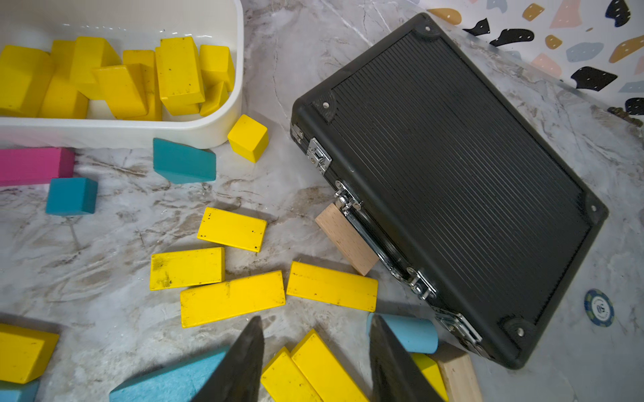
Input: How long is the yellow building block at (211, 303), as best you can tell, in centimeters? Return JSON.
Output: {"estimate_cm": 9.1}
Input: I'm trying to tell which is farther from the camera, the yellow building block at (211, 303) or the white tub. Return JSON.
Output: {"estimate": "white tub"}
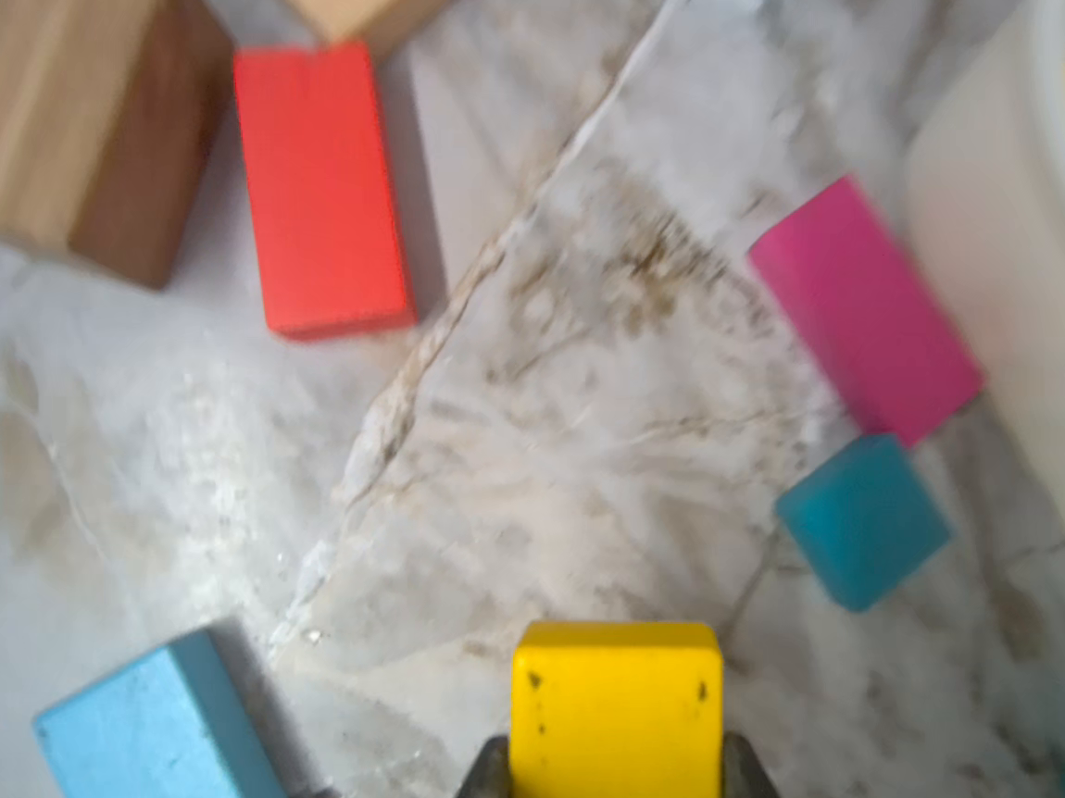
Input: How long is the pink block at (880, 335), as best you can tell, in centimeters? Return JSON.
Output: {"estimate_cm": 5.9}
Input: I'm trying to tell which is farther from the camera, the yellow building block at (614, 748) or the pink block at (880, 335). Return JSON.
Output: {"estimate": "pink block"}
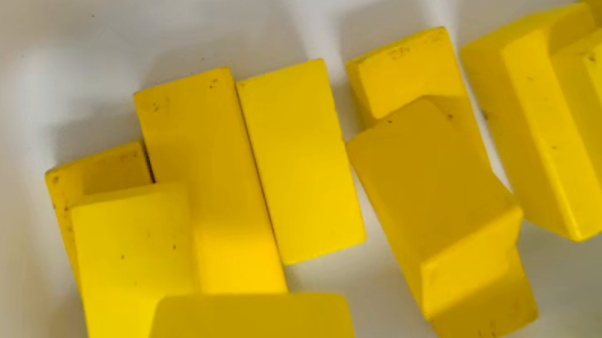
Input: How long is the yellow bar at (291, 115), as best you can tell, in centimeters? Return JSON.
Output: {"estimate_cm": 4.9}
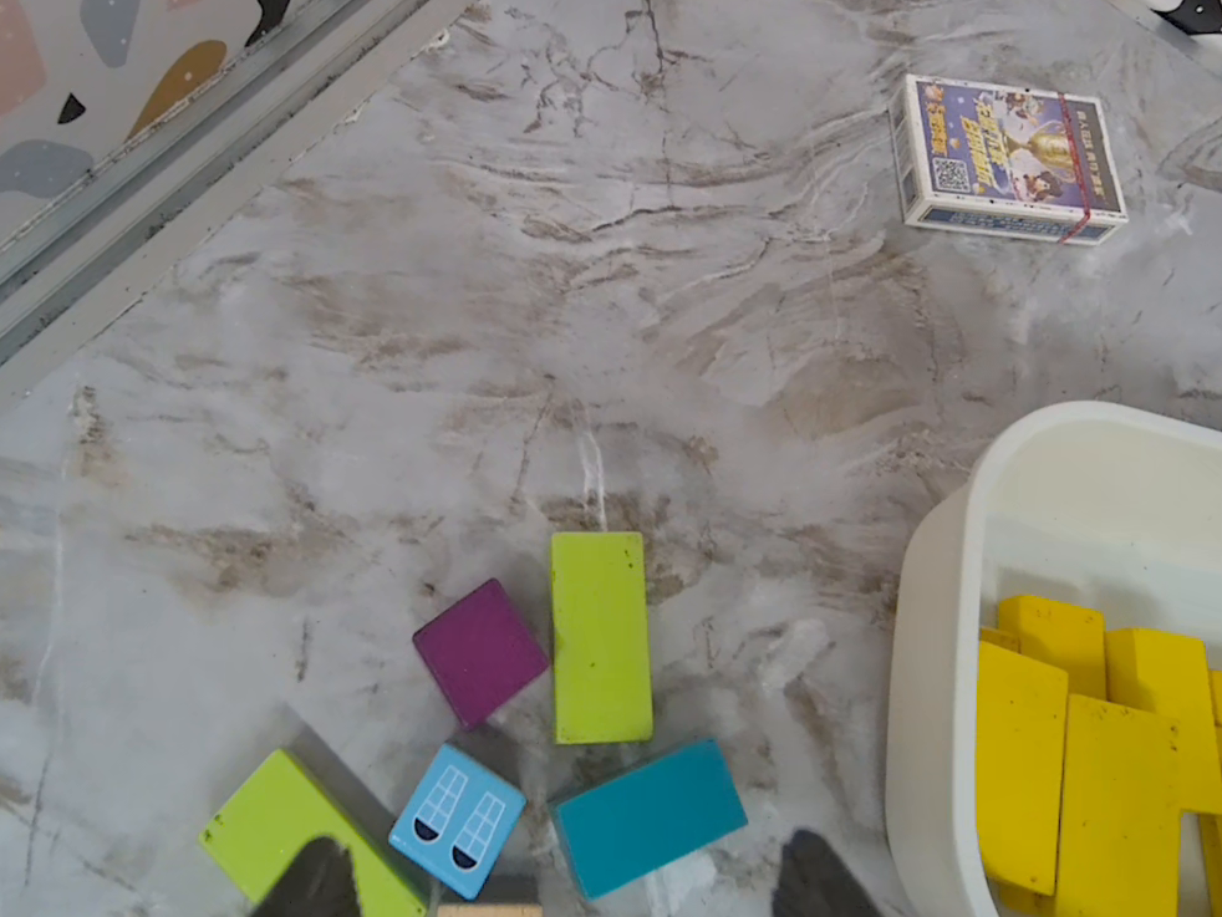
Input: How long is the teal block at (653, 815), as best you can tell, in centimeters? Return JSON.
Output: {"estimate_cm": 4.9}
